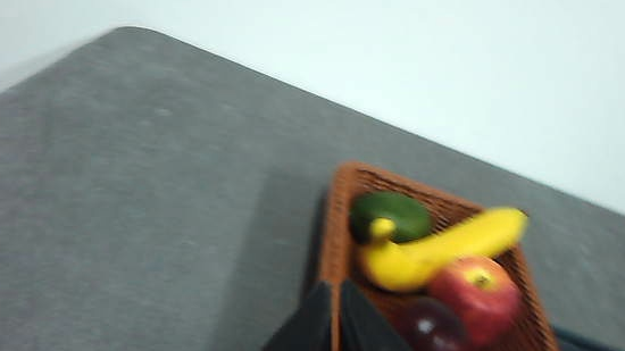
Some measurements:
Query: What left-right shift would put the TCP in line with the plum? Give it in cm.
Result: Estimate: 6.1 cm to the right.
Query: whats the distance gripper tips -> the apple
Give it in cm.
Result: Looks like 30.3 cm.
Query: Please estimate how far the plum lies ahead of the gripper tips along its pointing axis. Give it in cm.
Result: 18.6 cm forward.
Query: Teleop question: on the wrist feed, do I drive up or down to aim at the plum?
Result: It's down.
